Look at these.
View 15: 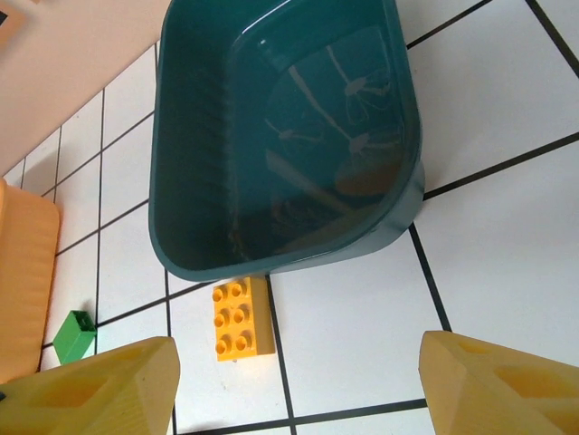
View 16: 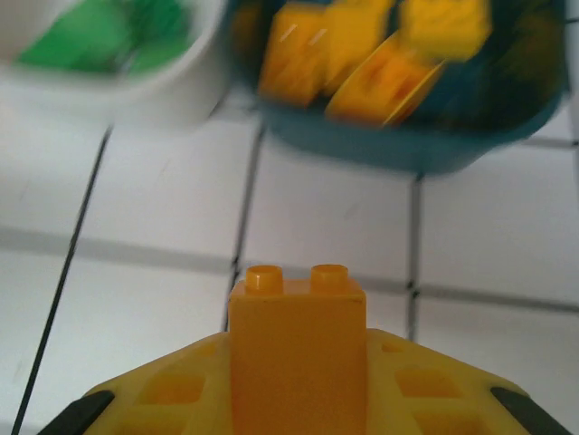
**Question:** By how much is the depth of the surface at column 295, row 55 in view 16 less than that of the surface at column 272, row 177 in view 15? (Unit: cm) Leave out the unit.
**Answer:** 4.1

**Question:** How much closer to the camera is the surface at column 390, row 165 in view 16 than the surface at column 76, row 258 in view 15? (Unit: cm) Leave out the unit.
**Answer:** 17.1

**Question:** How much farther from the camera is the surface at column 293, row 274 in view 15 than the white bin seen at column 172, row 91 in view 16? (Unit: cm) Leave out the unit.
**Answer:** 5.2

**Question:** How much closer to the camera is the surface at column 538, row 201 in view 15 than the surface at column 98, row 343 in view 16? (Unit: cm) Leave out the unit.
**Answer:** 2.6

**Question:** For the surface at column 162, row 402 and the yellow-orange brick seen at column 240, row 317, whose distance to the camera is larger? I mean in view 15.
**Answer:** yellow-orange brick seen at column 240, row 317

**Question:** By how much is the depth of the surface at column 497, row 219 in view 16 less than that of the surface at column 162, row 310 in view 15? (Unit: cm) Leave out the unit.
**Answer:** 8.2

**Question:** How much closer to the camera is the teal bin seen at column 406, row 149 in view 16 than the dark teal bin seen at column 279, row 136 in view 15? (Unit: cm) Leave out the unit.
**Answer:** 9.1

